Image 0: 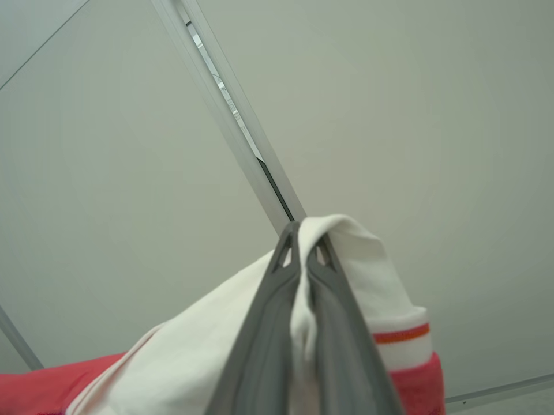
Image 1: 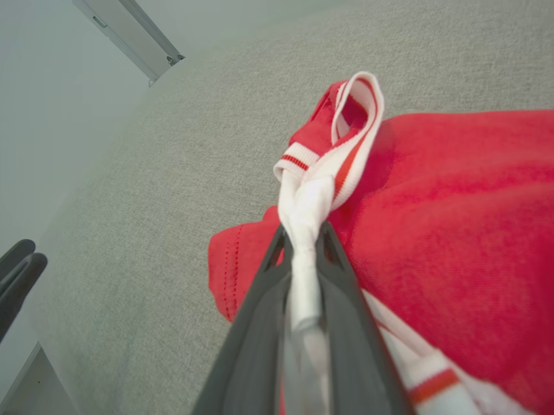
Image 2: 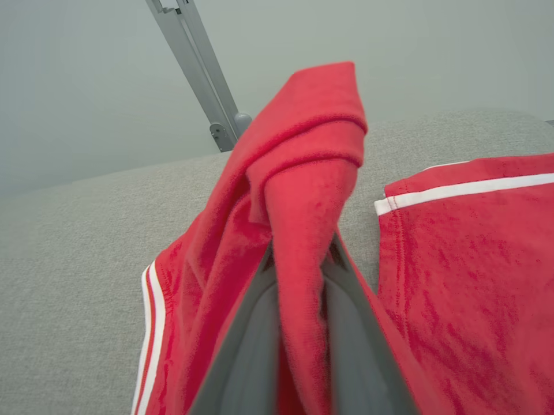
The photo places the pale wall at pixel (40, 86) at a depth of 60.7 centimeters.
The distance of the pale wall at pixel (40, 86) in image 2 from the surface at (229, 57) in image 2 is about 40.9 centimeters.
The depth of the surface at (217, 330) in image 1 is 17.6 centimeters.
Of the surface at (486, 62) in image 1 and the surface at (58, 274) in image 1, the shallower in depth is the surface at (486, 62) in image 1.
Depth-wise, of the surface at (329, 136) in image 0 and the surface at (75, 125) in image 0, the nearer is the surface at (329, 136) in image 0.
